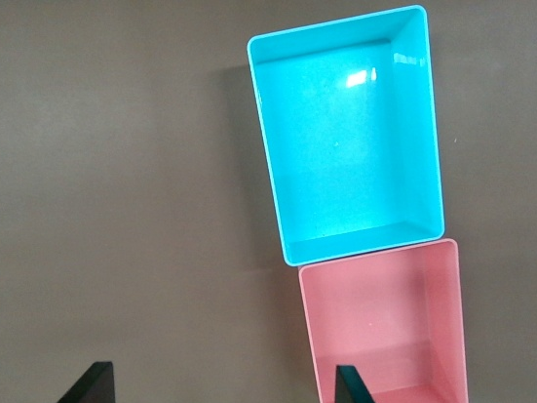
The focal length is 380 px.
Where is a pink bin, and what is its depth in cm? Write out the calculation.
Location: (383, 311)
Endpoints: (313, 355), (462, 329)
Span in pixels = sqrt((462 - 313)^2 + (355 - 329)^2) = 151 px
Real span ≈ 25.7 cm
Distance = focal length * real span / span in pixels = 380 * 25.7 / 151 = 64.7 cm
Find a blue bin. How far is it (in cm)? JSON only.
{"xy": [344, 85], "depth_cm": 60.7}
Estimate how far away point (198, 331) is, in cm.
68.6
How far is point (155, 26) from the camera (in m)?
0.581
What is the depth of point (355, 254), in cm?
56.1
